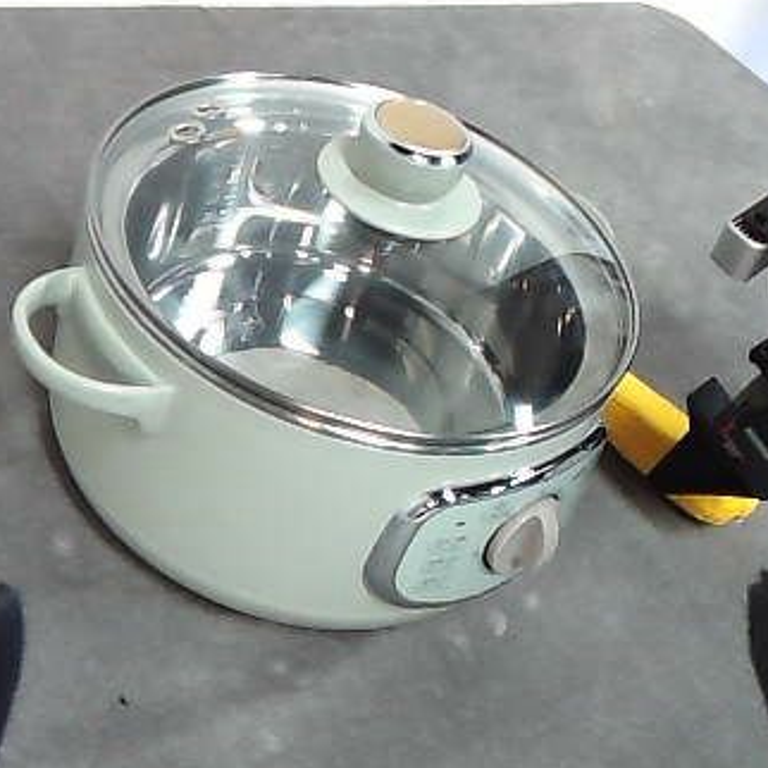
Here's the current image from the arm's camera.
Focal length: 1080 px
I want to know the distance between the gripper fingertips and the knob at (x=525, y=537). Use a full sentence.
The gap between the jaw tips and the knob at (x=525, y=537) is about 0.303 m.
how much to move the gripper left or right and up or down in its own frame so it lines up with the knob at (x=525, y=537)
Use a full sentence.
The alignment correction needed for the knob at (x=525, y=537) in the gripper's frame is 0.055 m right and 0.132 m down.
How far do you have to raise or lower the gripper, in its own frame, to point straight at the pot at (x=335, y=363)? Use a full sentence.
The up/down move of the end effector in its own frame that lines it up with the pot at (x=335, y=363) is 0.114 m down.
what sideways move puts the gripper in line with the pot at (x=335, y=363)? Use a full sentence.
The left/right gap between the gripper fingers and the pot at (x=335, y=363) measures 0.028 m left.
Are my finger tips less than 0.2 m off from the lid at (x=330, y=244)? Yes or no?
no
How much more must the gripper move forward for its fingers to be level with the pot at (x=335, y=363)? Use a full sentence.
Depth-wise, along the approach, the pot at (x=335, y=363) lies in front of the fingers by 0.431 m.
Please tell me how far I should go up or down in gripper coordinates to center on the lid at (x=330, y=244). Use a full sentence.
The gripper's vertical error to the lid at (x=330, y=244), expressed in its own frame, is 0.044 m down.
